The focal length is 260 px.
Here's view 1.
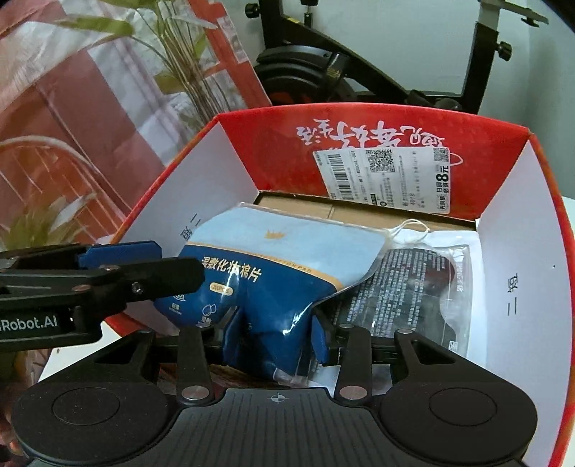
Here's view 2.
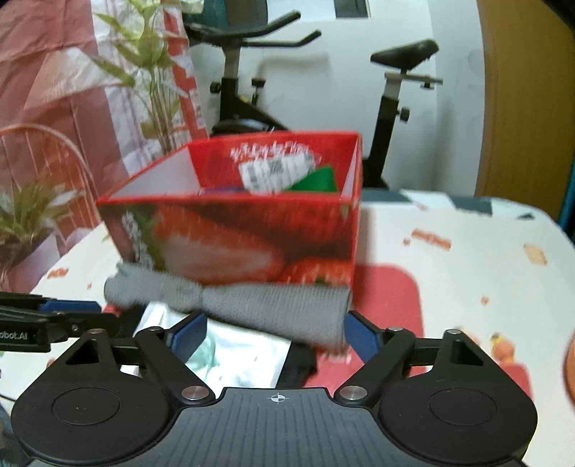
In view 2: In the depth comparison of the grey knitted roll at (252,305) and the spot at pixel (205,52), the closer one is the grey knitted roll at (252,305).
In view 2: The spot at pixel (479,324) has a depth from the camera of 211 mm.
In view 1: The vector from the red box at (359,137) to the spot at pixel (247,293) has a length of 165 mm.
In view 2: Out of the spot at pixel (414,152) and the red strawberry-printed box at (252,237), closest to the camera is the red strawberry-printed box at (252,237).
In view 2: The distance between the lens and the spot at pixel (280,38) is 925 mm.
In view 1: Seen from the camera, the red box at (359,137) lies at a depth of 210 mm.
